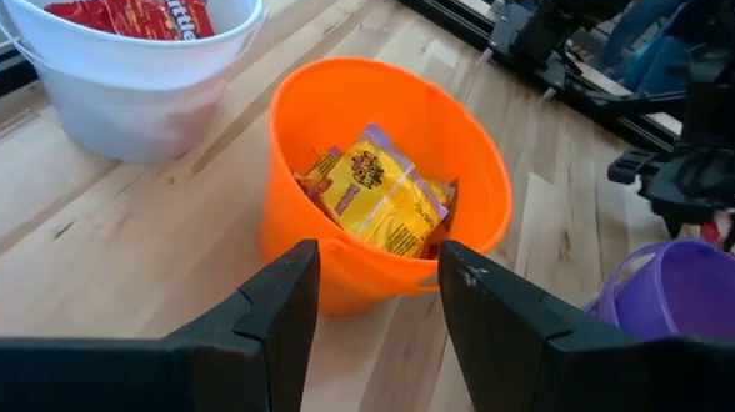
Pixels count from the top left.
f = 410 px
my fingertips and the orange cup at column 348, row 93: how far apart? That's about 18.1 cm.
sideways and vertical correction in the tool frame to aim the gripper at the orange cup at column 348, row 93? Move the gripper 1.0 cm left and 2.5 cm up.
